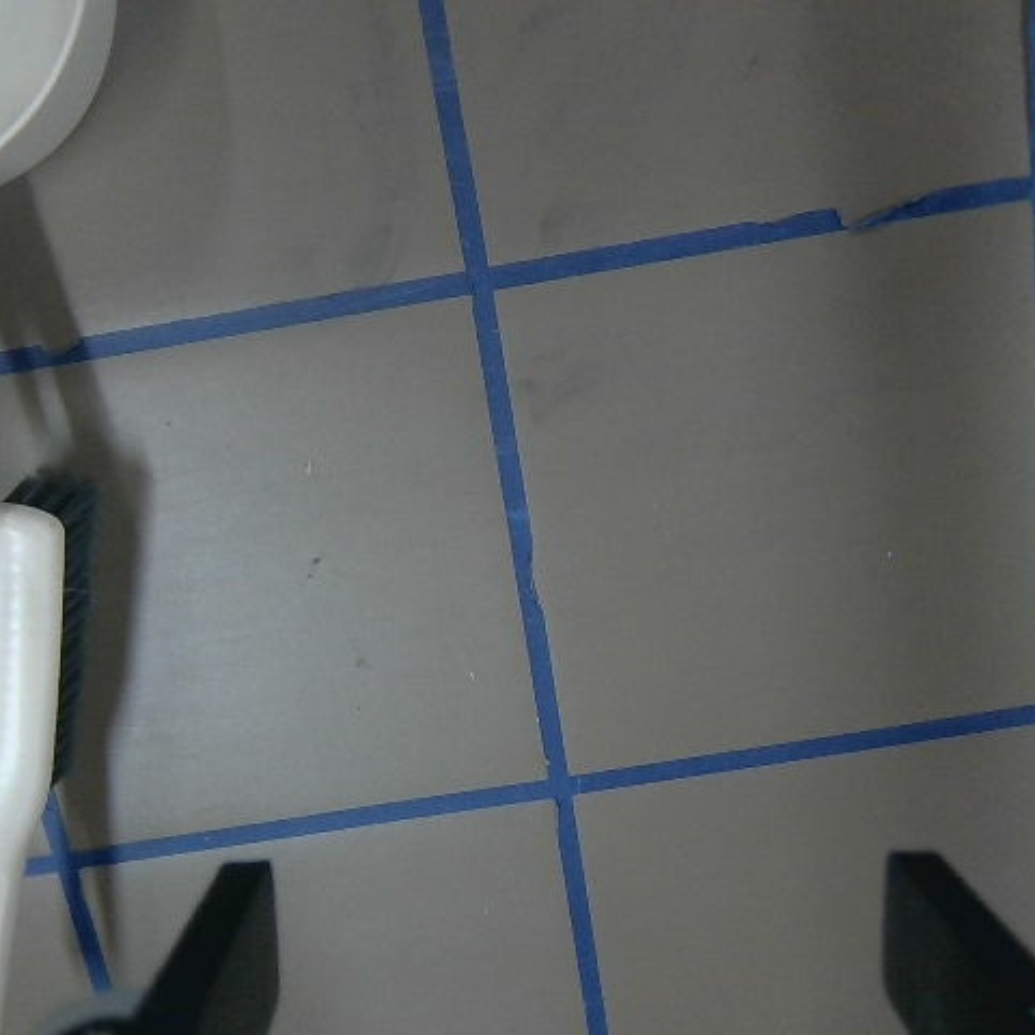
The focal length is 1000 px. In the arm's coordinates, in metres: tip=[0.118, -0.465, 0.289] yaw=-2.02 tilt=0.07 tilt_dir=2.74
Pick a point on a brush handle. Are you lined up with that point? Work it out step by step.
Brush handle: pixel (11, 613)
Where the gripper would land: (531, 540)
Error right in the image: about -0.207 m
Error up in the image: about -0.013 m
Image right, in the arm's axes = (cos(yaw), sin(yaw)) = (cos(-2.02), sin(-2.02)) = (-0.434, -0.901)
Image up, in the arm's axes = (-sin(yaw), cos(yaw)) = (0.901, -0.434)
Move = error right * image right + error up * image up = -0.207 * (-0.434, -0.901) + (-0.013) * (0.901, -0.434) = (0.078, 0.192) m
New position = tip + move = (0.118, -0.465) + (0.078, 0.192) = (0.196, -0.273) m
Length of the move = sqrt(0.078^2 + 0.192^2) = 0.207 m
Lined up (within 0.02 m)? 0.207 >= 0.02, so no
